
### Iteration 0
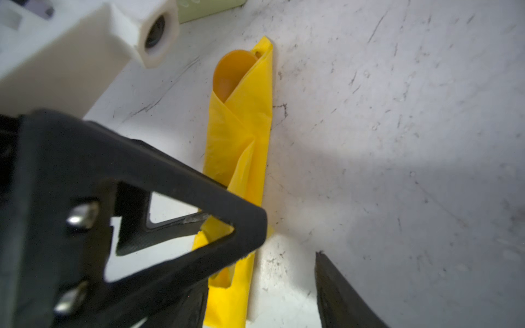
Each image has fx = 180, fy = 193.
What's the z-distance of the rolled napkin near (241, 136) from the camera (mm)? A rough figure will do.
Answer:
133
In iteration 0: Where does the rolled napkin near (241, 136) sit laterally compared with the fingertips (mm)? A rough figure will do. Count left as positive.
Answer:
+11

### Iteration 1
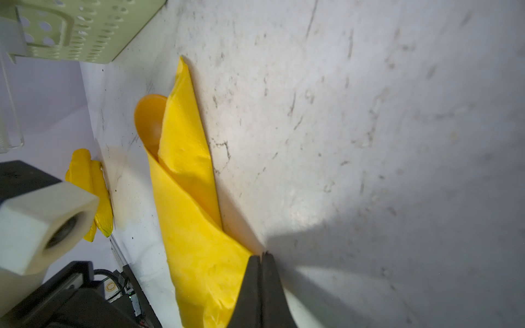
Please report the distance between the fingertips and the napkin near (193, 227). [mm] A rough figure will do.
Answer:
48

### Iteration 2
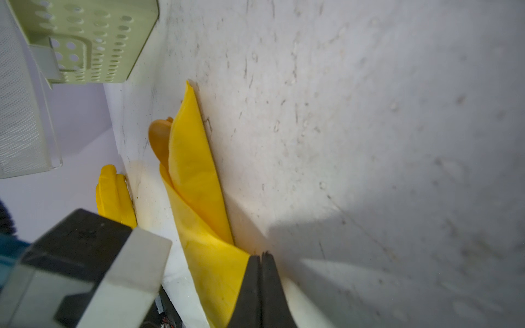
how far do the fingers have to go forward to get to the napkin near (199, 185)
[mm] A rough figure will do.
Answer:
39
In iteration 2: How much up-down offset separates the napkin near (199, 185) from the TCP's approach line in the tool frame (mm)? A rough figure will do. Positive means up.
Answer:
+19
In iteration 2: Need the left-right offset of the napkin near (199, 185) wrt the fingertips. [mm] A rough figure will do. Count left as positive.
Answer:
+38
